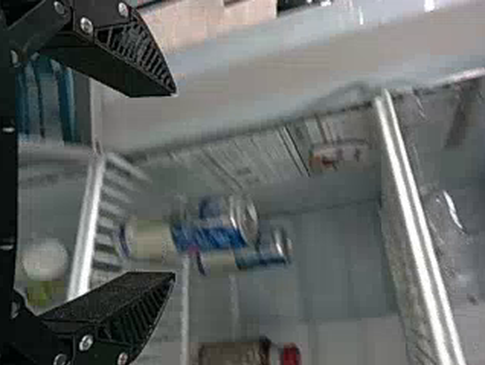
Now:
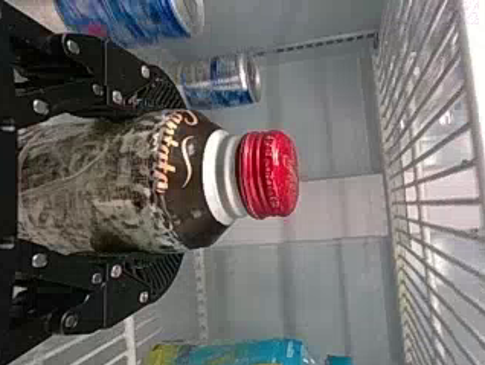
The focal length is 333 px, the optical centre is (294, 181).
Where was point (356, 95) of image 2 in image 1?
[369, 244]
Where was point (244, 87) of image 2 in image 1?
[280, 254]
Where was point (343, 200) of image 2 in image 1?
[367, 341]
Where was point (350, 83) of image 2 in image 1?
[363, 234]
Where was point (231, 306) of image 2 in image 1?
out of view
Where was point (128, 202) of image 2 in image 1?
out of view
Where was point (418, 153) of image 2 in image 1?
[419, 310]
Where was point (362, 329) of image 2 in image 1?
out of view
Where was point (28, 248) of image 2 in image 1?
on the gripper
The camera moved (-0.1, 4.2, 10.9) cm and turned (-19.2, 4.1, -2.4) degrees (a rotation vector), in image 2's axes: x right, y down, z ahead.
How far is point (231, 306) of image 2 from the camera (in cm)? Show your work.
Match in image 1: out of view, so can't triangulate
Depth by eye ≈ 49.5 cm
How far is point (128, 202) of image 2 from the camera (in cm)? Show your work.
Match in image 1: out of view, so can't triangulate
Depth by eye ≈ 13.4 cm
